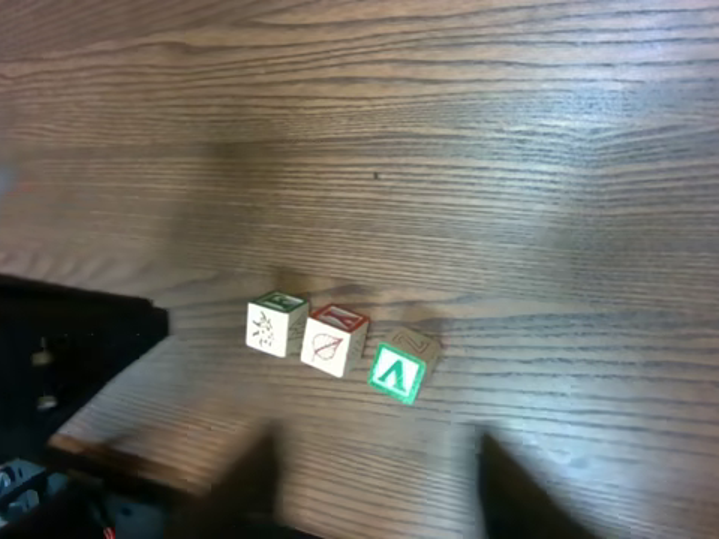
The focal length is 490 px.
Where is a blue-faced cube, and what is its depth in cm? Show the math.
Pixel: (277, 313)
Edges: (268, 352), (281, 292)
Span in the image = √((281 - 268)² + (352 - 292)²) = 61 px
Actual span ≈ 4.0 cm
Distance = focal length · actual span / span in the image = 490 · 4.0 / 61 = 32.1 cm
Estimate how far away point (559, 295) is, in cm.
26.1
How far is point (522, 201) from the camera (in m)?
0.258
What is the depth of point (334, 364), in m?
0.293
